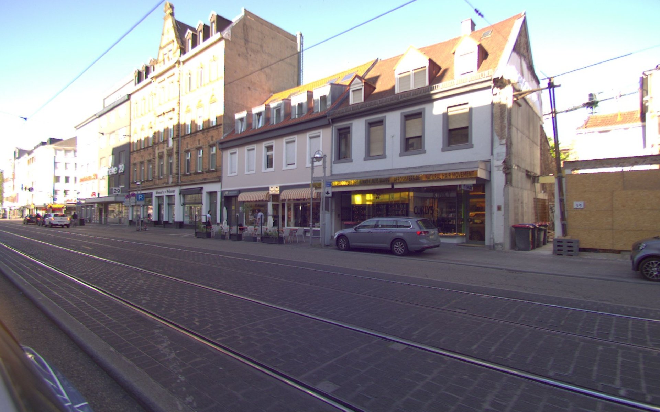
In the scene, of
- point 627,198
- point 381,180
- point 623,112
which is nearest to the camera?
point 627,198

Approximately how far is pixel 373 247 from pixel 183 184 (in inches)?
1007

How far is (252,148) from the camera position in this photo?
26460mm

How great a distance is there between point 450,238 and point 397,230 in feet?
13.8

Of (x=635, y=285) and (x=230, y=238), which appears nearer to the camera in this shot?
(x=635, y=285)

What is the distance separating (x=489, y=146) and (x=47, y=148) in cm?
9522

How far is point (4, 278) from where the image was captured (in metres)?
7.77

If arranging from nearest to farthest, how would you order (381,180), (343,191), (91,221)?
(381,180) → (343,191) → (91,221)

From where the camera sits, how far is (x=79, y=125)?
60.3 metres

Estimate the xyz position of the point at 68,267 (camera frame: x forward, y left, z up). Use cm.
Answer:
(914, 682, -163)

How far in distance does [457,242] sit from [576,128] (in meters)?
19.6

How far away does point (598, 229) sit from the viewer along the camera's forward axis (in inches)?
488

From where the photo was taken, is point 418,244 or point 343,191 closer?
point 418,244

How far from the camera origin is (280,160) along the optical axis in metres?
24.2

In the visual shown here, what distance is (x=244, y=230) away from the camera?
73.5ft

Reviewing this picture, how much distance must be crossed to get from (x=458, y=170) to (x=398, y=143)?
14.8 feet

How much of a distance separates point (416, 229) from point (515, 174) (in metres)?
5.96

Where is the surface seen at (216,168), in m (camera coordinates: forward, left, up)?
(29.67, 9.41, 3.10)

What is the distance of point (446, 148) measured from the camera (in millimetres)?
16215

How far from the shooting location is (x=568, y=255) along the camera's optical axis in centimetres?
1272

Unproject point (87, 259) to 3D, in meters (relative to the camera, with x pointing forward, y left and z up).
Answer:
(10.94, 7.59, -1.68)

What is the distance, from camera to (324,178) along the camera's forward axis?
19.0 metres

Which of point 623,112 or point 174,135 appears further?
point 174,135
